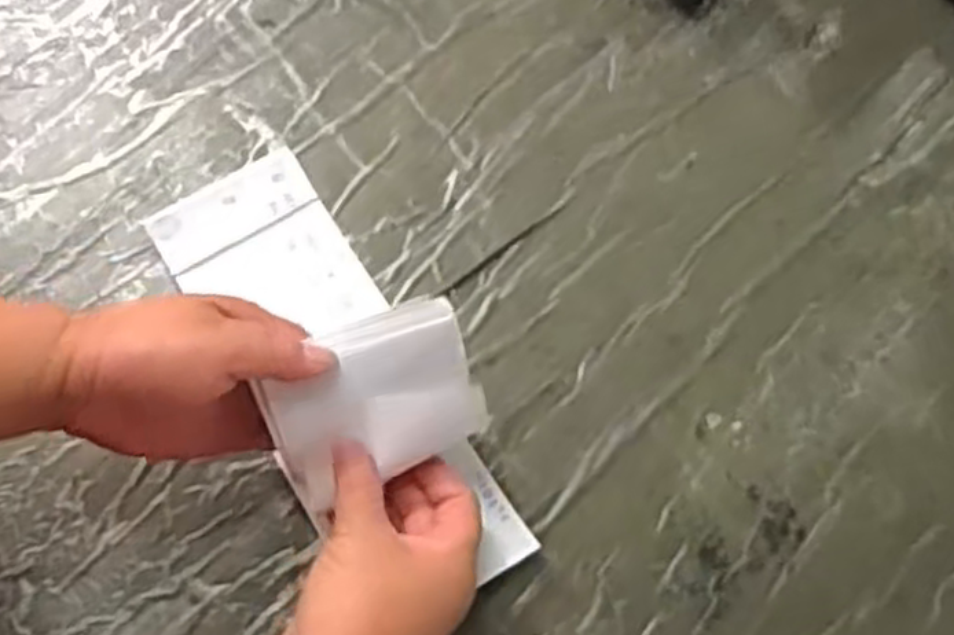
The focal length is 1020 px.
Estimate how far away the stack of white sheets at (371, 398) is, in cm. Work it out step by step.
Edge pixels: (276, 454), (467, 357)
Physical size ≈ 9.9 cm
Apparent size = √((467 − 276)² + (454 − 357)²) = 214 px
Distance from the camera = focal length × physical size / apparent size = 1020 × 9.9 / 214 = 47.2 cm
